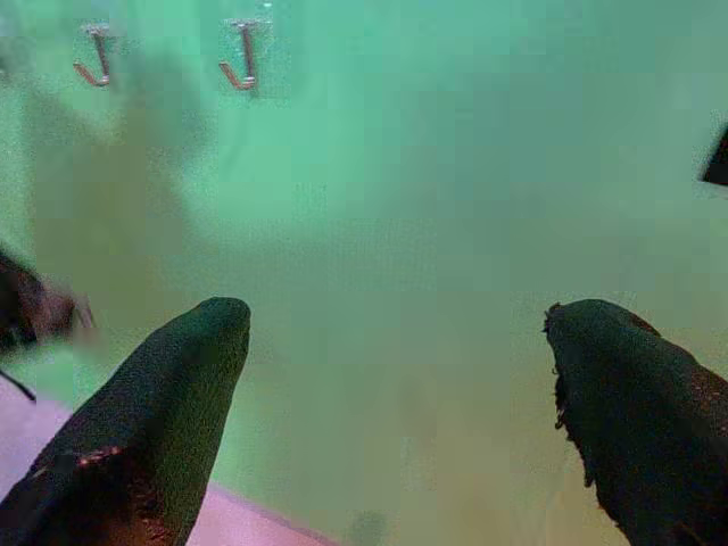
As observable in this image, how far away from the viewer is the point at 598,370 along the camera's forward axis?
0.080 meters

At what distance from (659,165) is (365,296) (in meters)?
0.129

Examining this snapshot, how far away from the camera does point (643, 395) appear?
0.068 m

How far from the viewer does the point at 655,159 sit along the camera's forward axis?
15.2 cm

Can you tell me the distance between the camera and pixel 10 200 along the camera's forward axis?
0.313 metres

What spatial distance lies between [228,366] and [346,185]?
0.430 ft

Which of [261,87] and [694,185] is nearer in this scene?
[694,185]

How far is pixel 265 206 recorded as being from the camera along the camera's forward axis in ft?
0.742

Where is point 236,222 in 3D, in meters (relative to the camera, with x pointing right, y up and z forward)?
(-0.066, 0.023, 0.238)

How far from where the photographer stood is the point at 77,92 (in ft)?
0.808

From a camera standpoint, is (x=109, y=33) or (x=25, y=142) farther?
(x=25, y=142)

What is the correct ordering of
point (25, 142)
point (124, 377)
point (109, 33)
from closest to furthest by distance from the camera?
point (124, 377)
point (109, 33)
point (25, 142)

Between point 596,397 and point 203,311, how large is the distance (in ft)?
0.242

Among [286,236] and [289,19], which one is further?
[286,236]

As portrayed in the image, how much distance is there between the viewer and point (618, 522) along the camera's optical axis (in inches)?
2.97

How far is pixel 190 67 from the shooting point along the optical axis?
0.211 meters

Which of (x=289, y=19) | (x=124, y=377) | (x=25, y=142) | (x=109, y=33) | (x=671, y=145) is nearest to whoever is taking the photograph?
(x=124, y=377)

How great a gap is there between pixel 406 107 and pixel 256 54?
70 mm

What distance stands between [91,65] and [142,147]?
46 millimetres

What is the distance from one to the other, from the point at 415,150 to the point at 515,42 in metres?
0.052

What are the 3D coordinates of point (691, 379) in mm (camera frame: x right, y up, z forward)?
(47, -16, 66)

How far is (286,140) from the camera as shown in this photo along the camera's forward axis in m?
0.207

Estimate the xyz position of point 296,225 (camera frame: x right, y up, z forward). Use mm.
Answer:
(-33, 20, 223)
